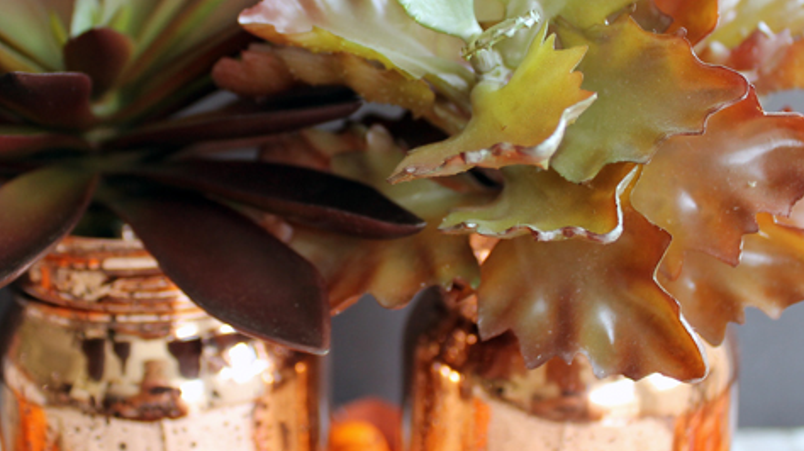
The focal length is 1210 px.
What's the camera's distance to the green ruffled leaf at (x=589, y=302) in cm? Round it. 28
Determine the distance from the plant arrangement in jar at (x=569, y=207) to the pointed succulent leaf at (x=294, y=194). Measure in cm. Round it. 7
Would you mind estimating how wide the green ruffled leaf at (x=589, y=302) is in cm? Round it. 5
